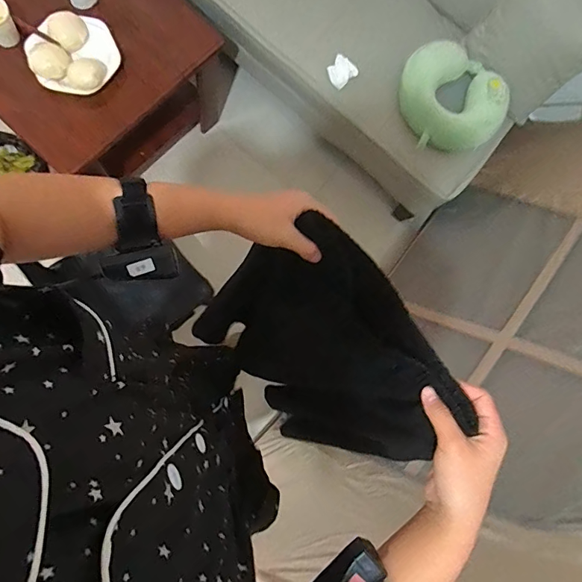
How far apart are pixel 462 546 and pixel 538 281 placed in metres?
0.886

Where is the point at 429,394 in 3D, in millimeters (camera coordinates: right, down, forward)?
(134, 100, 415)

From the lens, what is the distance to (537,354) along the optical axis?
964mm

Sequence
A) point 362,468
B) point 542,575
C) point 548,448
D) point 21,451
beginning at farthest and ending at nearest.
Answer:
point 362,468, point 548,448, point 542,575, point 21,451

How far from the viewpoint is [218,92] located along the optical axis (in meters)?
1.396

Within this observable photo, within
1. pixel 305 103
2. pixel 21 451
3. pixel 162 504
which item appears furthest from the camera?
pixel 305 103

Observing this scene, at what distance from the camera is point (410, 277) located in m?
1.376

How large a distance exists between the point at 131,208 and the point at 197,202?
6.1 cm

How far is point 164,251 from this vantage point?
421 mm

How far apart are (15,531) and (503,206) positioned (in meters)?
1.371

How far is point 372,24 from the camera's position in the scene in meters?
1.324

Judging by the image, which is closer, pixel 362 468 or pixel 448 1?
pixel 362 468

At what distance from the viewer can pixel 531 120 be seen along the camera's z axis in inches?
54.15

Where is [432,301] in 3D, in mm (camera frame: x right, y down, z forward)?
(418, 30, 1267)

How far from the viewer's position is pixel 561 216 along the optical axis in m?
1.126

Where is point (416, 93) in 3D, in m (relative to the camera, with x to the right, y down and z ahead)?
(0.329, -0.517, 1.122)

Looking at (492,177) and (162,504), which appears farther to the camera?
(492,177)

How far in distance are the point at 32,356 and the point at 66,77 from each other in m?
0.980

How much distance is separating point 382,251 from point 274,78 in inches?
26.31

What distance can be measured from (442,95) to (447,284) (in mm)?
521

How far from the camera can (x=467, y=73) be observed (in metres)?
1.129

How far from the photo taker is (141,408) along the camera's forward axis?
0.281m
